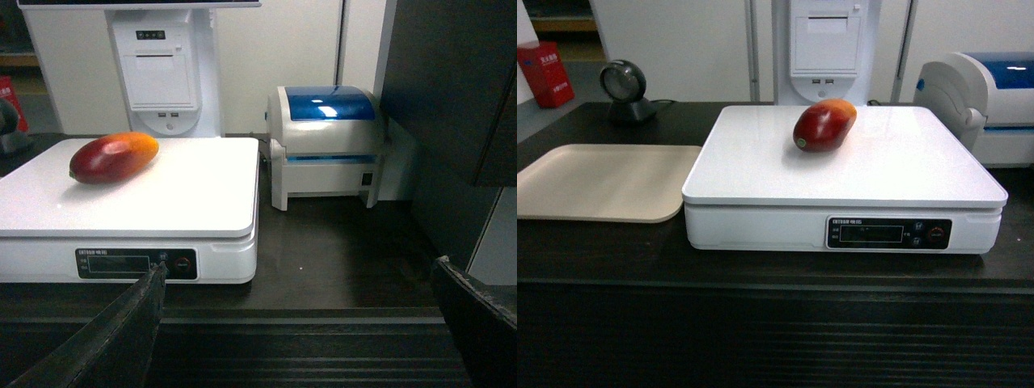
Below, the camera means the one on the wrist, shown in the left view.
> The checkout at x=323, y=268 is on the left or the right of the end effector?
Right, no doubt.
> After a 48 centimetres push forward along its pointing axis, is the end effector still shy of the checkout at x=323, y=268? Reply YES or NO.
NO
